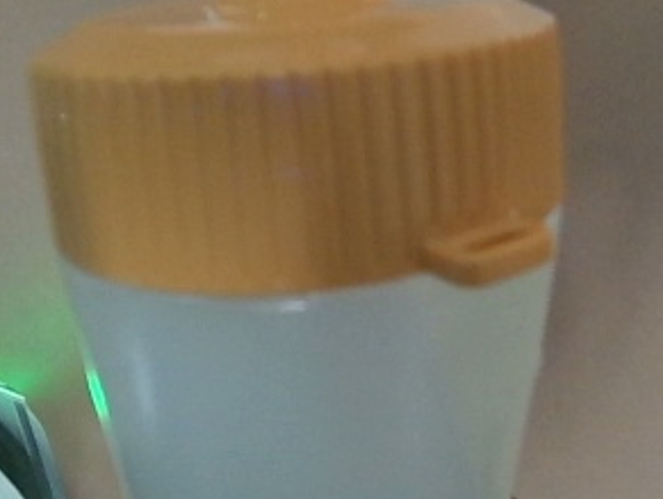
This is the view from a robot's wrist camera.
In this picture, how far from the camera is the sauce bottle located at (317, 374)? The depth is 9.8 centimeters.
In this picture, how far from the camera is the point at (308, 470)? The depth is 10.3 centimeters.
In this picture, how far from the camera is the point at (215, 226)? The depth is 9.3 centimeters.
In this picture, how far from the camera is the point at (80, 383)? The depth is 48.2 centimeters.
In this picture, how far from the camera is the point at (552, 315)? The depth is 30.4 centimeters.
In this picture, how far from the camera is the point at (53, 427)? The depth is 52.3 centimeters.
